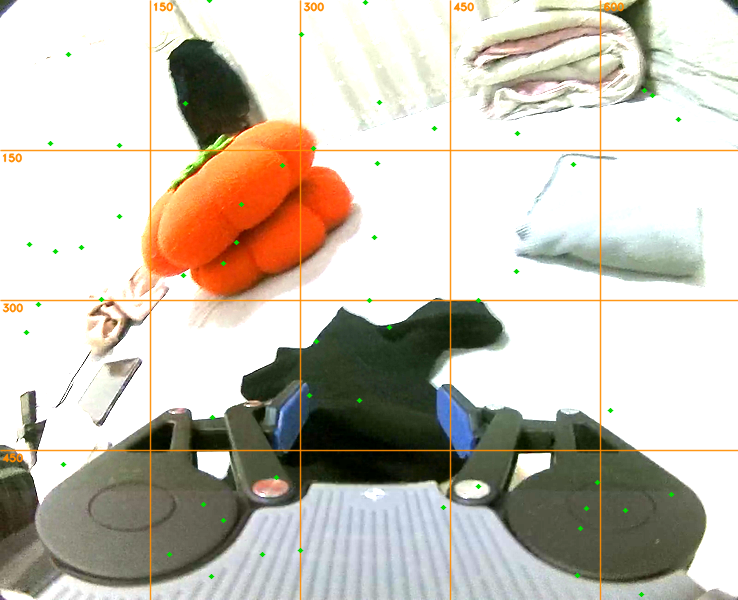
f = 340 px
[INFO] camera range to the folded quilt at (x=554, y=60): 23 inches.
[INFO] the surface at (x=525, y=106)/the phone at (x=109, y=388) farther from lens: The surface at (x=525, y=106).
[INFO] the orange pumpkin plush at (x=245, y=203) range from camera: 17 inches.
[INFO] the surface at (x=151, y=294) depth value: 31 inches.
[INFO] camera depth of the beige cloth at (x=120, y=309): 29 inches.
